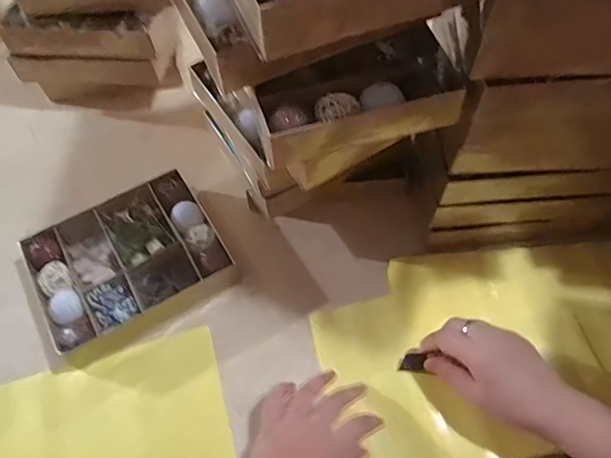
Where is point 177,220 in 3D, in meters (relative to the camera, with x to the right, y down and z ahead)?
(-0.152, -0.009, 0.567)

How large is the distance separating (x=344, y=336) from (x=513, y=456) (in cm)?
19.4

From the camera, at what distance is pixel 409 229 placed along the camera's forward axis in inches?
24.75

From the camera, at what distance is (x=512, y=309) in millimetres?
518

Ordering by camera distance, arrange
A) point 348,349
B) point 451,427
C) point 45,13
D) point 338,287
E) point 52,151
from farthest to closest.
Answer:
1. point 52,151
2. point 45,13
3. point 338,287
4. point 348,349
5. point 451,427

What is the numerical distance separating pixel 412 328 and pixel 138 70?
0.497 metres

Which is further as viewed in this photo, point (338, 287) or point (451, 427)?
point (338, 287)

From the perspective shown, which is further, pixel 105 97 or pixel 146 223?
pixel 105 97

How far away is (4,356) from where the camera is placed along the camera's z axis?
0.530 metres

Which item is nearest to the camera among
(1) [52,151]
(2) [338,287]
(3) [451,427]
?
(3) [451,427]

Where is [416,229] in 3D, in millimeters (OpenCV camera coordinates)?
(146, 1, 629)

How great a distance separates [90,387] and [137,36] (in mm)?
428

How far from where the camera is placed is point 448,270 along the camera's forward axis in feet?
1.799

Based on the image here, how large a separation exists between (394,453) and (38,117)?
2.219ft

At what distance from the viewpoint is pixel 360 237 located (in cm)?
61.7

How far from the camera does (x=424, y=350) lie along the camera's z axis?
1.598 ft

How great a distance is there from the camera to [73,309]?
51.7 centimetres

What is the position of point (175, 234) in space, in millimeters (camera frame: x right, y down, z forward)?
(-152, 6, 563)

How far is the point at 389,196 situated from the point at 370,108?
23.7cm

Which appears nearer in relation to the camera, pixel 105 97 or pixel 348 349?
pixel 348 349

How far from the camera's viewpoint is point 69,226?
0.577 m

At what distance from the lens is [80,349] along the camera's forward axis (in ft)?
1.672

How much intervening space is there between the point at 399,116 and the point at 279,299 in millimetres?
257
